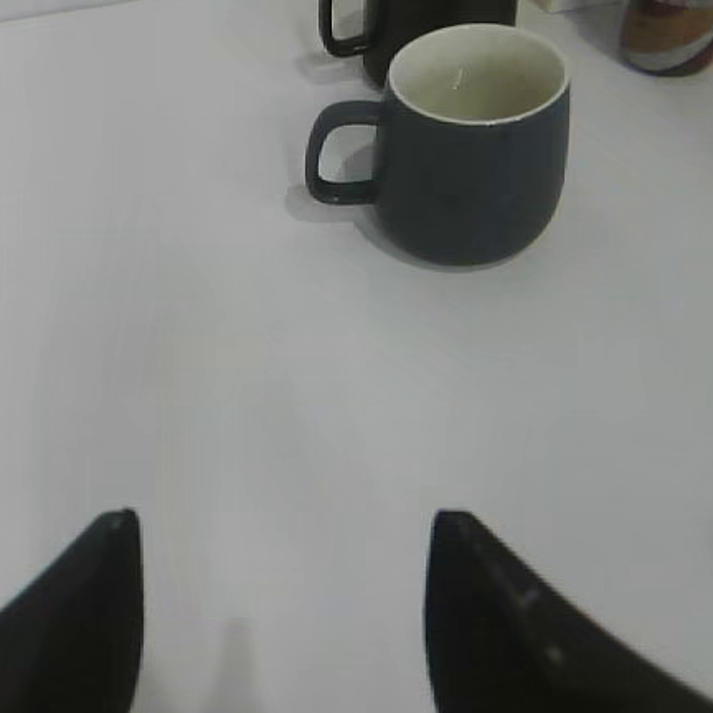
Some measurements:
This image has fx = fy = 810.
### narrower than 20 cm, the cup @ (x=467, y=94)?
Yes

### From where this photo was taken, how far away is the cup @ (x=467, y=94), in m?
0.398

